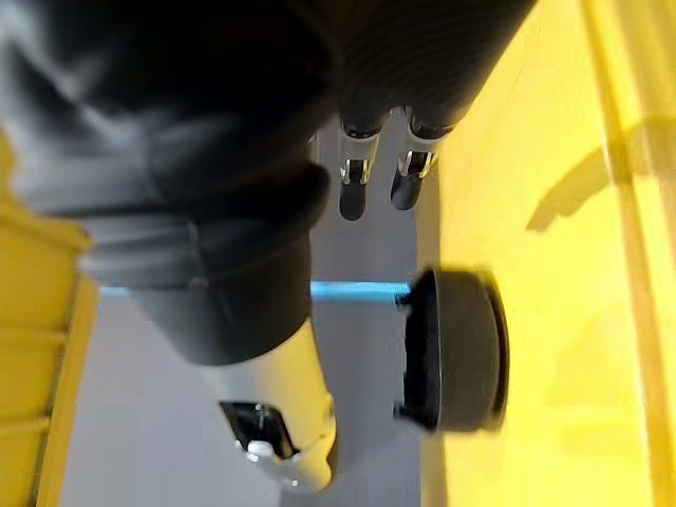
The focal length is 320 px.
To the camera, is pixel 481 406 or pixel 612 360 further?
pixel 481 406

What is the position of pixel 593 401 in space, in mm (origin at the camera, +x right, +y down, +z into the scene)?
(152, 78, 184)

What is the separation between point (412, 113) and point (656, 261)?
0.454 feet

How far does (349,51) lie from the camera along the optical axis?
0.073 m

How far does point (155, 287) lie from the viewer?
0.214 ft

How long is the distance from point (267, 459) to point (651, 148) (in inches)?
8.65

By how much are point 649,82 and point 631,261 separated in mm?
91

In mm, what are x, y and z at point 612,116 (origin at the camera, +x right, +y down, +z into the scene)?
(157, -83, 176)

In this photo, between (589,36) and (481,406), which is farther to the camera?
(481,406)

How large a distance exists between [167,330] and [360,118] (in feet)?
0.299

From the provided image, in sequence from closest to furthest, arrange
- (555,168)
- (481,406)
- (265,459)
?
(265,459), (555,168), (481,406)

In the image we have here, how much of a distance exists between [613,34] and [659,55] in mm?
28

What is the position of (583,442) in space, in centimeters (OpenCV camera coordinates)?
(15.2, 10.4, 19.0)

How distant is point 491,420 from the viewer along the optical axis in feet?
1.033

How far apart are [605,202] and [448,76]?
0.160 meters

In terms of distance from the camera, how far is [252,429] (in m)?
0.100

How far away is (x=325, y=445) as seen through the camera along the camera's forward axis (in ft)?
0.380

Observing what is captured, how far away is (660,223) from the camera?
0.482ft

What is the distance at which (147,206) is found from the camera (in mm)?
53

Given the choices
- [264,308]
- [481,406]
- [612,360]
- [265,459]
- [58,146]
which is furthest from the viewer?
[481,406]

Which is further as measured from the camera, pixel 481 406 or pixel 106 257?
pixel 481 406

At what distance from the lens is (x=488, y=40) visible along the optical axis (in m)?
0.076

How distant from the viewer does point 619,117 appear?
170mm
